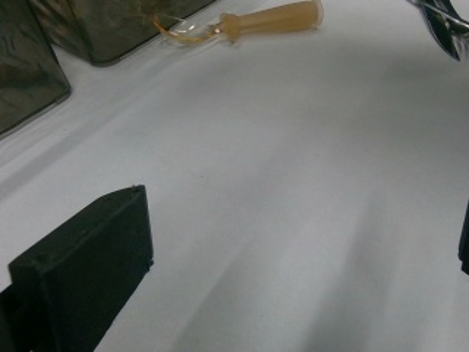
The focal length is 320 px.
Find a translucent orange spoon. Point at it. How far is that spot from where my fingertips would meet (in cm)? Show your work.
Where the fingertips would meet: pixel (304, 197), depth ≈ 11.4 cm
Translucent orange spoon: pixel (293, 18), depth ≈ 24.3 cm
Forward = object depth − fingertip depth = 24.3 − 11.4 = 12.9 cm
Right of the fingertips ≈ 0.3 cm
Down from the fingertips ≈ -12.8 cm
Total distance = √(forward² + right² + down²) = √(12.9² + 0.3² + (-12.8)²) = 18.2 cm
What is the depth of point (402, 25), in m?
0.281
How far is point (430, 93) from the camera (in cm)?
22.3
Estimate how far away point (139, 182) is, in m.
0.153
